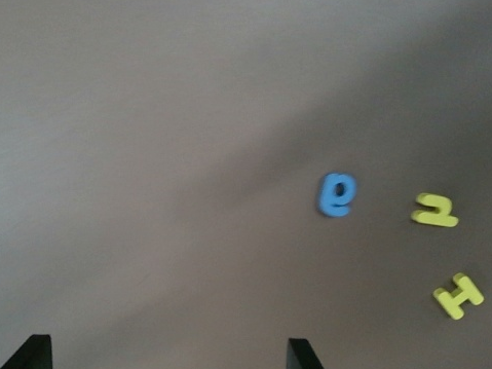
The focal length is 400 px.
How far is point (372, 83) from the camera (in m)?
0.295
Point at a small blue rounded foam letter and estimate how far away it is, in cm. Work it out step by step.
Location: (339, 186)
Edge pixels: (330, 216), (343, 174)
Span in pixels = sqrt((343 - 330)^2 + (216 - 174)^2) = 44 px
Real span: about 3.4 cm
Depth = focal length * real span / span in pixels = 400 * 3.4 / 44 = 30.9 cm
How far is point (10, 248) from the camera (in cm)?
31.2
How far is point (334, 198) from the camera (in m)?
0.308
